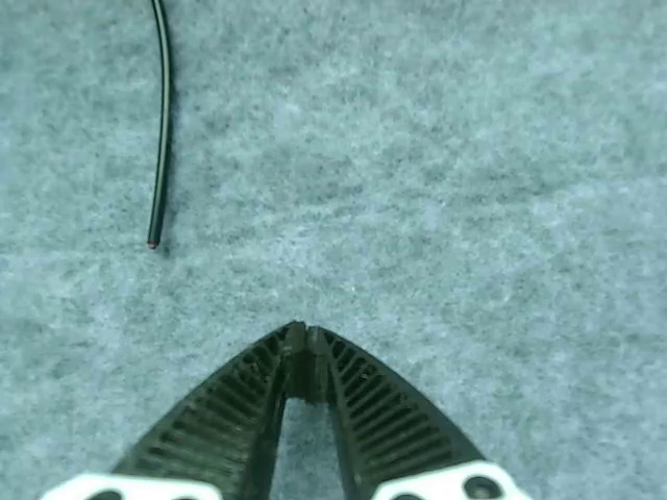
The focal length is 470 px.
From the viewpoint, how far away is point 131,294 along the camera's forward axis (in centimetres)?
13.3

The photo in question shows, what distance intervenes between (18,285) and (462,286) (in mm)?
126

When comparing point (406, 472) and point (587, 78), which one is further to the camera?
point (587, 78)

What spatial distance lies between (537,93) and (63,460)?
0.166 metres

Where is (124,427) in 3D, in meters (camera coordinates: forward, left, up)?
(0.128, 0.060, -0.048)

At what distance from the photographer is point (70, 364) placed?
0.131 m

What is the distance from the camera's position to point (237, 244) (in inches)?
5.22

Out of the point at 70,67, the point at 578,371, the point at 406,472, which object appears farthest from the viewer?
the point at 70,67

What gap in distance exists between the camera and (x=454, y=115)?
133 mm

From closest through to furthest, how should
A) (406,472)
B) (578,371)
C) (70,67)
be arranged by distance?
1. (406,472)
2. (578,371)
3. (70,67)

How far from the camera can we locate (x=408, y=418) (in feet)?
0.293

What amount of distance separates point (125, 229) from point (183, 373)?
0.044 metres

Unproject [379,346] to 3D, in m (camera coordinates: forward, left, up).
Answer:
(0.126, -0.009, -0.026)

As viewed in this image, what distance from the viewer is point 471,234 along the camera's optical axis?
0.422 ft

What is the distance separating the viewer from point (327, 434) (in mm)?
123

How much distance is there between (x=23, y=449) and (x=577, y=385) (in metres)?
0.150

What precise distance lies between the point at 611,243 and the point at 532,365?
39mm

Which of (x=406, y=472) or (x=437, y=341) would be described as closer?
(x=406, y=472)

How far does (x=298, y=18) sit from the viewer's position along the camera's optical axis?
5.50 inches

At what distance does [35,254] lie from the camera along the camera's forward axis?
13.6cm

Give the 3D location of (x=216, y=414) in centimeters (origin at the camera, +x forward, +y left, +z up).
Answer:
(9.1, 2.5, -3.2)

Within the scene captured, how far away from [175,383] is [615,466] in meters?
0.116
